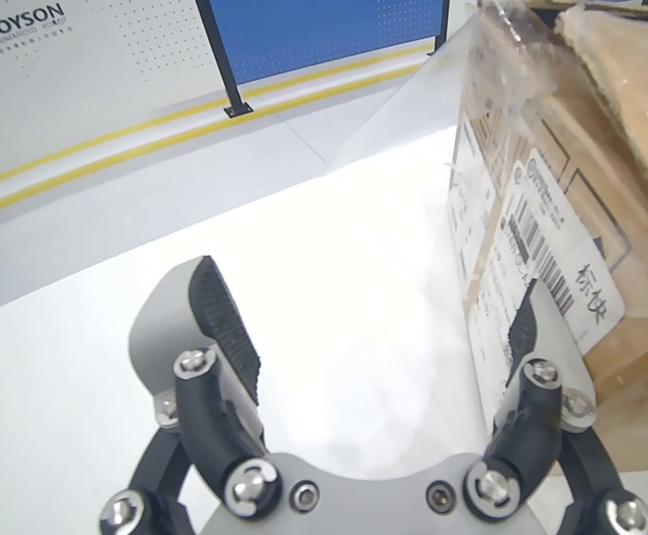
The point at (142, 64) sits 164.0cm from the camera.
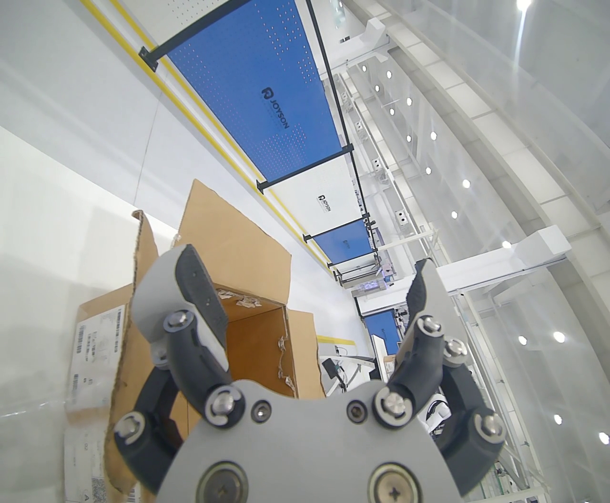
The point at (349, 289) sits 634.6cm from the camera.
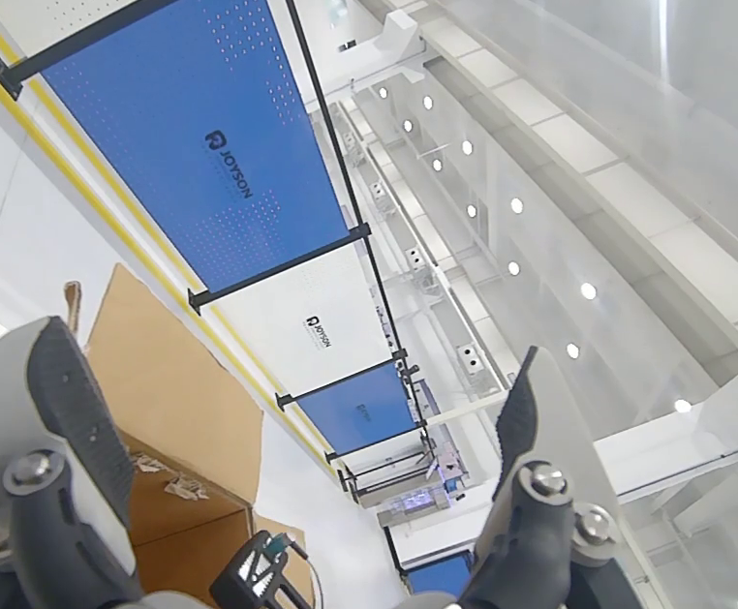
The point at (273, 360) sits 334.3cm from the camera.
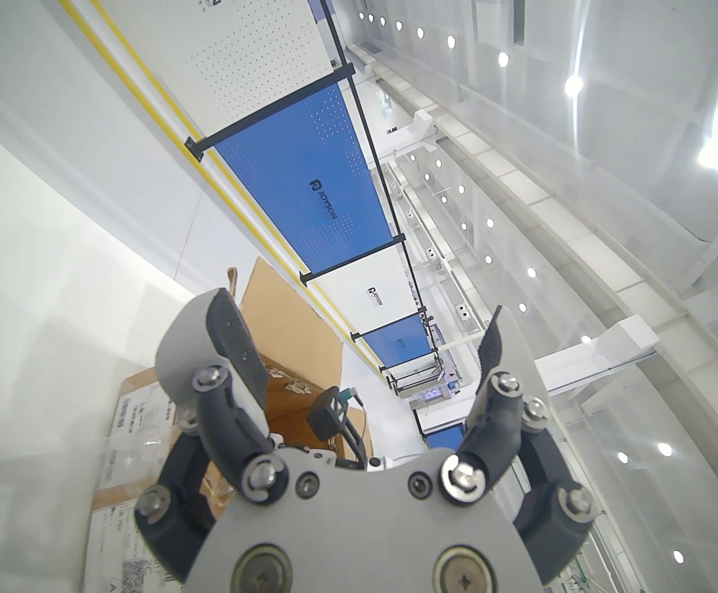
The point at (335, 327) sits 327.8cm from the camera.
